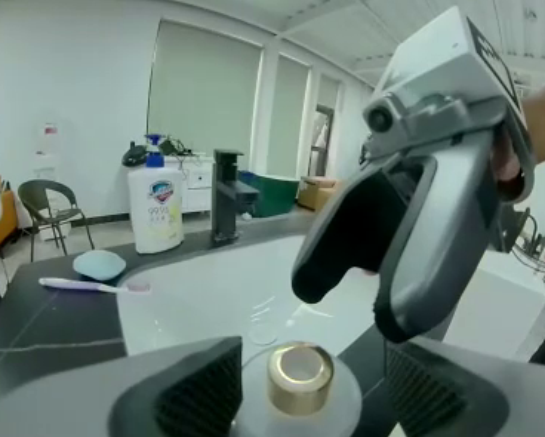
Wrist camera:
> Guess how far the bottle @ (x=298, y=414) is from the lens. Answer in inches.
Looks like 3.1 in.
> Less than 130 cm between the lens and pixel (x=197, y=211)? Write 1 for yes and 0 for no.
0
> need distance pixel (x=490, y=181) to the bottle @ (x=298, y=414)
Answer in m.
About 0.147 m apart.
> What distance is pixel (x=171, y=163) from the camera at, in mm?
The camera is 2311 mm from pixel (x=171, y=163).
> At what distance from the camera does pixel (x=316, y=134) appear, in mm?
4206 mm or so.
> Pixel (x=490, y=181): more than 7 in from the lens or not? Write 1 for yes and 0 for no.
0
